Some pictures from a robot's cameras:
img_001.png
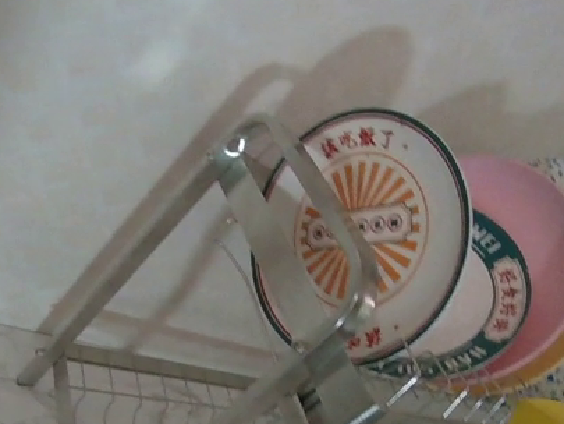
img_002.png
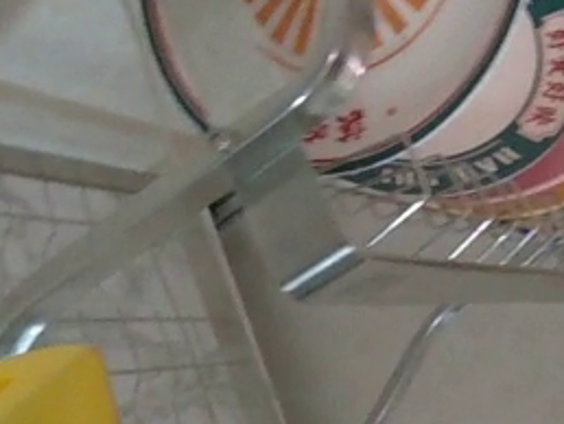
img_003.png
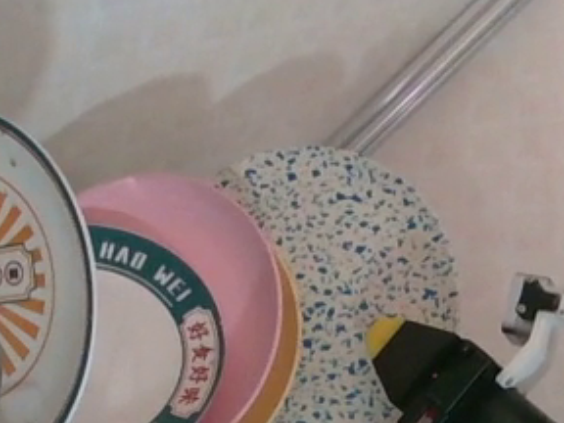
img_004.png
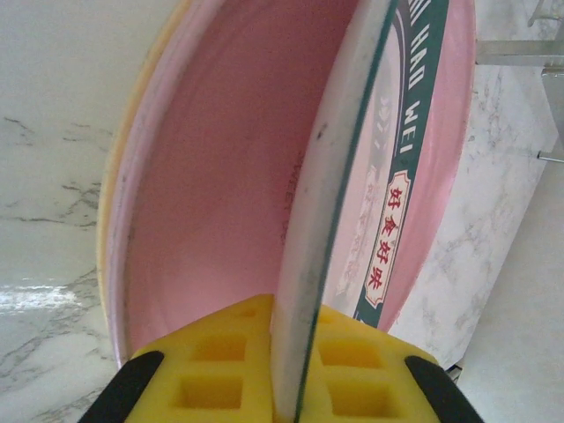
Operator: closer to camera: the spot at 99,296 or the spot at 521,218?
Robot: The spot at 99,296.
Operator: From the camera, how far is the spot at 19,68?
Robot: Roughly 0.076 m.
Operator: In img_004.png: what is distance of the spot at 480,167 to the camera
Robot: Roughly 0.335 m.
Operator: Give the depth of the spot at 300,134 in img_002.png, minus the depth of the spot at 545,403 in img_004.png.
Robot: -0.320 m.
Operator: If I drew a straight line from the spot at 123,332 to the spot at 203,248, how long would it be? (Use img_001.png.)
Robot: Roughly 0.171 m.
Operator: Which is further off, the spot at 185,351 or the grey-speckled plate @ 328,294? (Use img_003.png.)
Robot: The grey-speckled plate @ 328,294.
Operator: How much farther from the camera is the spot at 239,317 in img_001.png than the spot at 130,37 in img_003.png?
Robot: 0.171 m.
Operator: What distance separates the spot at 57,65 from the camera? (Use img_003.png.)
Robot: Roughly 0.561 m.
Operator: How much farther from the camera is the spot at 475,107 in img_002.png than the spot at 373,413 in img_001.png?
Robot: 0.098 m.
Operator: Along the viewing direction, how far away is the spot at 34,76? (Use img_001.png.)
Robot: Roughly 0.428 m.
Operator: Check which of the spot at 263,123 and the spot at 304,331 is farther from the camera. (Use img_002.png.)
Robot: The spot at 304,331.
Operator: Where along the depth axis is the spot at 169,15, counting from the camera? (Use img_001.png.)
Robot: Roughly 0.436 m.
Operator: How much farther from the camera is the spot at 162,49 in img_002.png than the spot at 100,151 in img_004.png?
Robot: 0.269 m.
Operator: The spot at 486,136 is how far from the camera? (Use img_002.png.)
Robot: Roughly 0.393 m.
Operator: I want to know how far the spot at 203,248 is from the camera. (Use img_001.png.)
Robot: Roughly 0.633 m.
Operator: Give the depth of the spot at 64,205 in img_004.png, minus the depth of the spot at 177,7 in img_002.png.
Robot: -0.233 m.
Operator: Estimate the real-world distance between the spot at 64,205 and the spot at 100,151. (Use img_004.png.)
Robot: Roughly 0.017 m.
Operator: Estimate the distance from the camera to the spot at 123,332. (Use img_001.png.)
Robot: Roughly 0.688 m.
